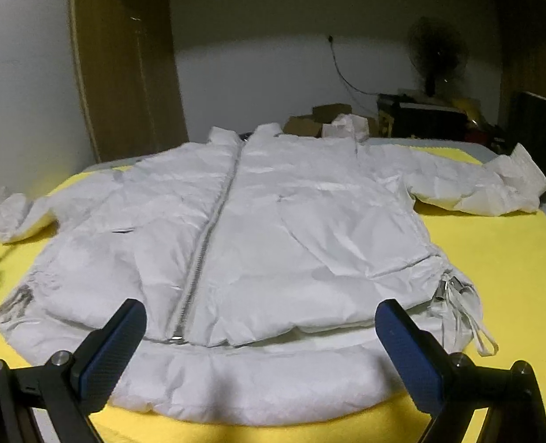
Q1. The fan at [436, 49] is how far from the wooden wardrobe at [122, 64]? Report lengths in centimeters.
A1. Approximately 205.6 cm.

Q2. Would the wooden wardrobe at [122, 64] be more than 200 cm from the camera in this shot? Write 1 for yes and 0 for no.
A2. 0

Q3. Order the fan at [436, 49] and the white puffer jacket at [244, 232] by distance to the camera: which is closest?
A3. The white puffer jacket is nearer.

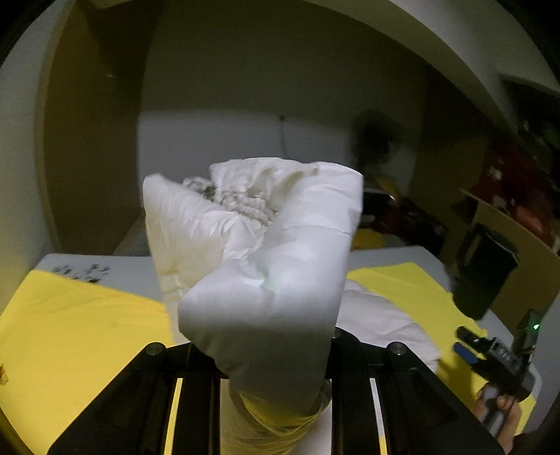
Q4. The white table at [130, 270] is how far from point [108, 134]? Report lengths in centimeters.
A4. Approximately 100.1 cm.

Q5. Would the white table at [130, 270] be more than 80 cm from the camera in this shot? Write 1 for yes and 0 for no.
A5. 0

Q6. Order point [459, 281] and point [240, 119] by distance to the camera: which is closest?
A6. Point [459, 281] is nearer.

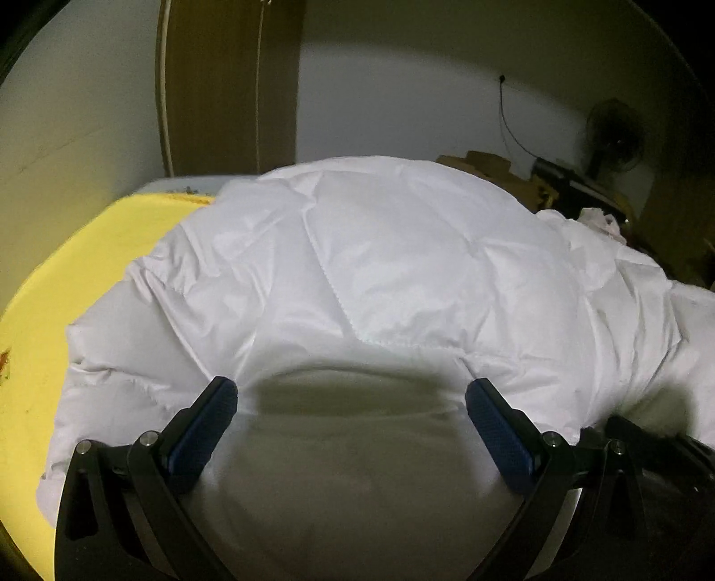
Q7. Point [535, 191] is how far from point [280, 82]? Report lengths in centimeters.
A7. Approximately 152.9 cm.

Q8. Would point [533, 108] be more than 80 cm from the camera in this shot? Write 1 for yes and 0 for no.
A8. 1

